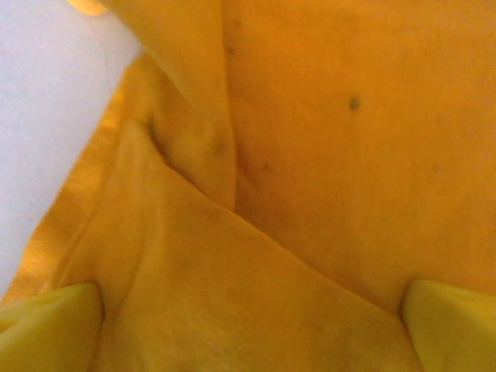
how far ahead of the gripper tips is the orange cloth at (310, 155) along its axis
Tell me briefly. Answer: Roughly 16 millimeters.
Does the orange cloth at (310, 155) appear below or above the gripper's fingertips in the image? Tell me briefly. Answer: In the image, the orange cloth at (310, 155) is above the gripper's fingertips.
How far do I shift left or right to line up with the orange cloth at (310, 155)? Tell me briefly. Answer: Estimate: 17 millimeters right.
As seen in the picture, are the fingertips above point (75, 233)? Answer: No.
